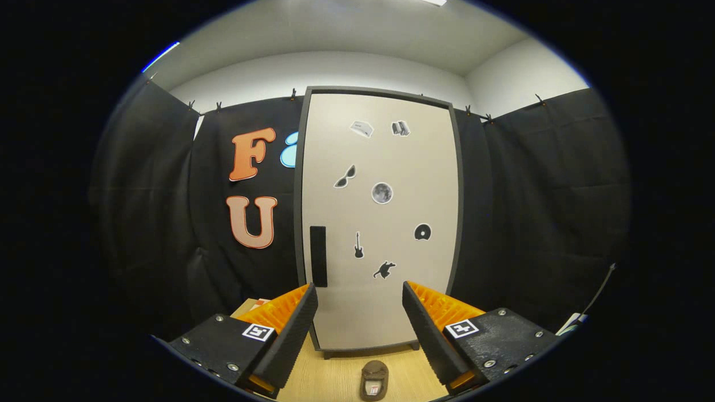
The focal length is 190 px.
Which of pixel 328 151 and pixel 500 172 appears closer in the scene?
pixel 328 151

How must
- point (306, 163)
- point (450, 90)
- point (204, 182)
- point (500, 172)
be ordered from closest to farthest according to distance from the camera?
point (306, 163)
point (204, 182)
point (500, 172)
point (450, 90)

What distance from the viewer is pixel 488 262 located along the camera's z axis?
887 mm

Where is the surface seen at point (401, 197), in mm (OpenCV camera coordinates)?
(82, -8, 347)

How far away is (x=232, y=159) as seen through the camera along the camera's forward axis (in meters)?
0.788

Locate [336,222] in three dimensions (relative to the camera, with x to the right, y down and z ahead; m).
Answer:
(-0.037, 0.044, 0.329)

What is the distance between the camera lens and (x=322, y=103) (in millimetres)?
326

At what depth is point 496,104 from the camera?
3.046ft

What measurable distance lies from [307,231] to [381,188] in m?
0.161

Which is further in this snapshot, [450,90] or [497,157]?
[450,90]

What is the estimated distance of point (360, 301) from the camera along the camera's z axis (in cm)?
33.4

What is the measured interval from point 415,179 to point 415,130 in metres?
0.123

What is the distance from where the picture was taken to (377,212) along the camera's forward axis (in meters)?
0.340

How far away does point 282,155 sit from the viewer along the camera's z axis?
824mm

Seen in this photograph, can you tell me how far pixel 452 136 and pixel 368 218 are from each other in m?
0.289

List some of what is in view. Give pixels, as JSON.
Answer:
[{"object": "wooden floor", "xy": [332, 377]}]

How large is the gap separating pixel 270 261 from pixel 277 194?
370 mm

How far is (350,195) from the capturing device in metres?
0.333
